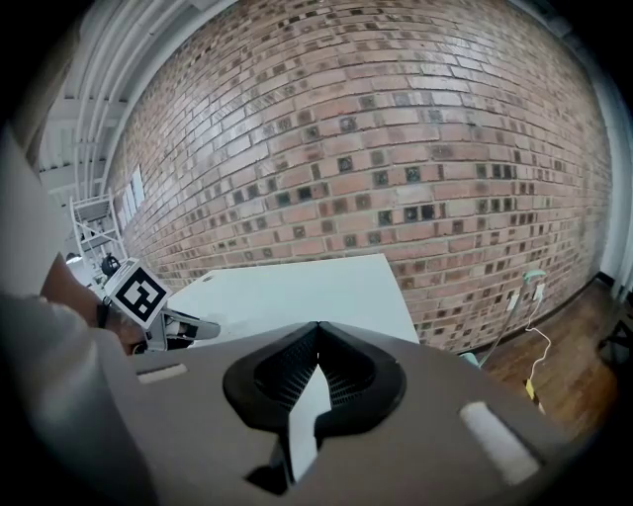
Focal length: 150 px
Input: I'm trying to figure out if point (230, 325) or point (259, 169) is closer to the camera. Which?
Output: Point (230, 325)
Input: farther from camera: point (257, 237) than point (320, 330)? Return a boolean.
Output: True
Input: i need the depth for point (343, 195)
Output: 43.8 centimetres
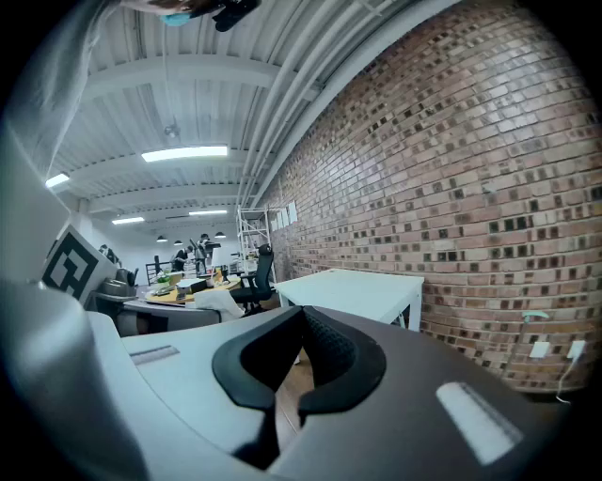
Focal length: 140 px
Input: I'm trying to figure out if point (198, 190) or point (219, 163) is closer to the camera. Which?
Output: Point (219, 163)
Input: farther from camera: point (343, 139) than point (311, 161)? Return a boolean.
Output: False
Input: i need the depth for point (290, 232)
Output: 217.6 centimetres
